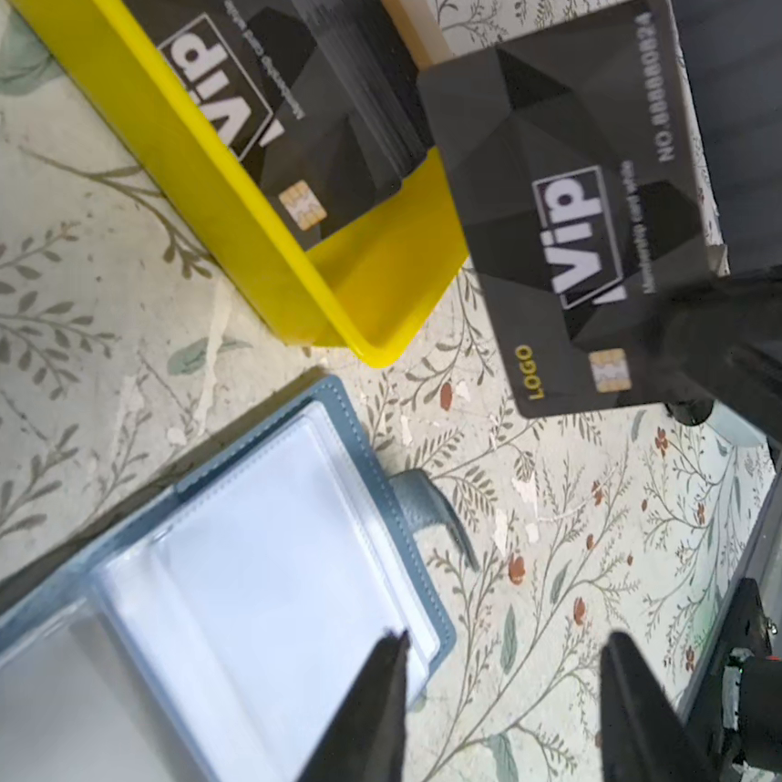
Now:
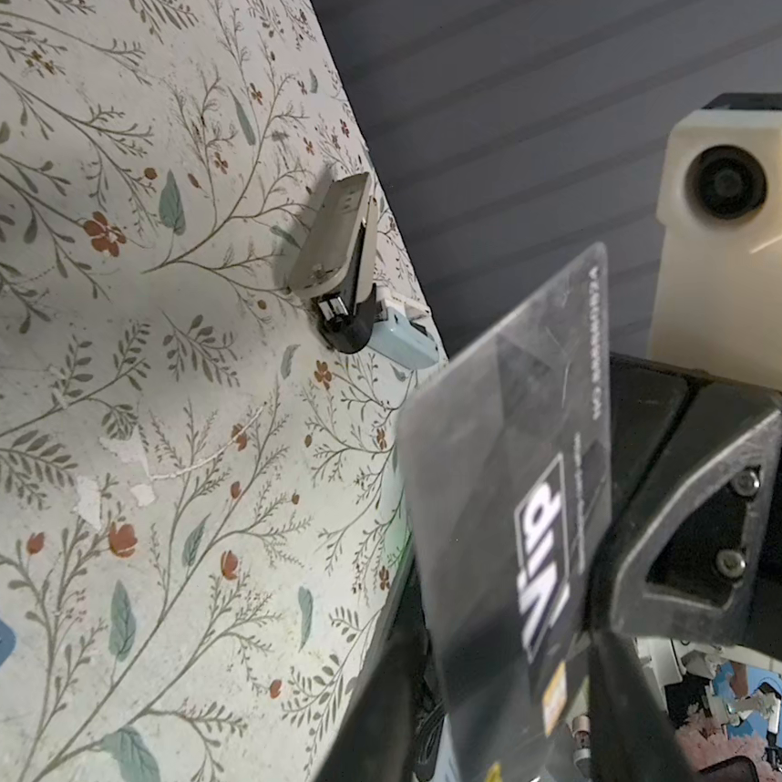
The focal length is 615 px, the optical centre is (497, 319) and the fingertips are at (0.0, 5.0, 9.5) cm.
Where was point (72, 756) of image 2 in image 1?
[471, 744]
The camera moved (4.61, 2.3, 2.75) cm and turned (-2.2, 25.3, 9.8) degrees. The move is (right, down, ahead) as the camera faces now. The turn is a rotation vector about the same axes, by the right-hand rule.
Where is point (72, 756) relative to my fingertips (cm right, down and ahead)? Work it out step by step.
In image 1: (471, 744)
Lens distortion: small
Corrected for the turn = (471, 744) rotated by (2.2, -25.3, -9.8) degrees = (262, 771)
Shift in x = 262 - 72 = 190 px
Pixels from centre = 262 - 497 = -235 px
Depth = (focal length * move right - pixels from centre * move ahead) / shift = (615 * 4.61 - (-235) * 2.75) / 190 = (2835.15 - (-646.25)) / 190 = 3481.4 / 190 = 18.3 cm
Right of the camera ≈ -12.7 cm
Down from the camera ≈ 12.2 cm
Offset = (right, down, depth) - fingertips = (-12.7, 12.2, 18.3) - (0.0, 5.0, 9.5) = (-12.7, 7.2, 8.8) cm
Would the fingertips close on that exact spot? no
